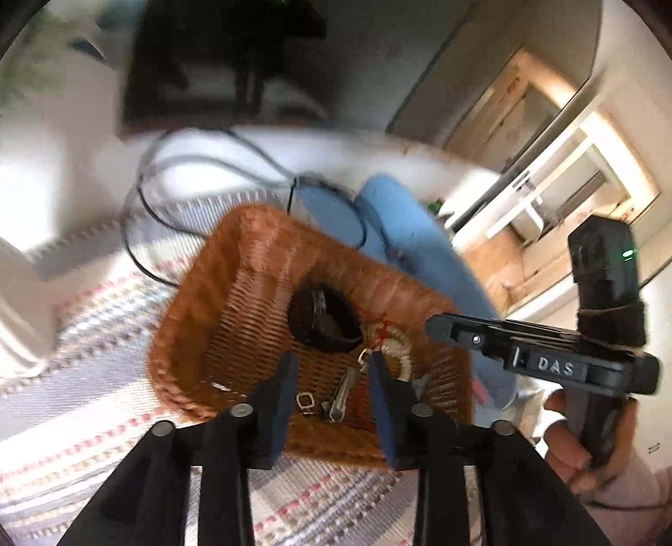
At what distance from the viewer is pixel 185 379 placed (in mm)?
155

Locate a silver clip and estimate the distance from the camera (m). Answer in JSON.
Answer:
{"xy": [340, 393], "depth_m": 0.224}

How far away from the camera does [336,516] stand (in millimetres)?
172

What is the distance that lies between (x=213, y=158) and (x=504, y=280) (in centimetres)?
309.0

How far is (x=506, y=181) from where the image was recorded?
1.25m

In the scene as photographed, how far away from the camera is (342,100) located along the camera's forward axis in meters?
0.17

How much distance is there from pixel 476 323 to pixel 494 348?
1.11 inches

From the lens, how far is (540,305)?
6.028 feet

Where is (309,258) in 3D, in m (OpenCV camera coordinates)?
(-0.027, -0.014, 0.268)

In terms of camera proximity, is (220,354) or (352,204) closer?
(220,354)

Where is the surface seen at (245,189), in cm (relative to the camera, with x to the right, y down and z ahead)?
(-12.0, -11.3, 33.8)

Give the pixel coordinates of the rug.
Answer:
[77,448]

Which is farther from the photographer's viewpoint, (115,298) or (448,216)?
(448,216)

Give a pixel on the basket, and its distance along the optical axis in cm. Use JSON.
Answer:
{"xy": [200, 320], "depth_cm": 18.5}

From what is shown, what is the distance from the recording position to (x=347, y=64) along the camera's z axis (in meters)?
0.14

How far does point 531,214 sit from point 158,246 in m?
4.52

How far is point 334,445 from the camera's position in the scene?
161 millimetres

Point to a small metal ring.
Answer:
[304, 401]

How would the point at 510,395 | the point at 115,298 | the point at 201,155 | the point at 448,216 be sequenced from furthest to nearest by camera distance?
the point at 448,216 → the point at 510,395 → the point at 201,155 → the point at 115,298

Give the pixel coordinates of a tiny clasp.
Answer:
(364, 355)

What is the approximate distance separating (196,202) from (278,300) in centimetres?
15.9

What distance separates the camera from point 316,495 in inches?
7.05
